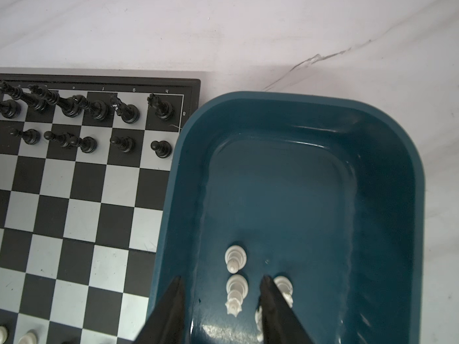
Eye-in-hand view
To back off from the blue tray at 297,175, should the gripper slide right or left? left
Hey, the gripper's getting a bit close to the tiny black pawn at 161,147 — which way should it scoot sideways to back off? right
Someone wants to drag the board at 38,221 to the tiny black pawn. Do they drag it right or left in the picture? right
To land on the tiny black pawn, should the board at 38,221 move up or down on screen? up
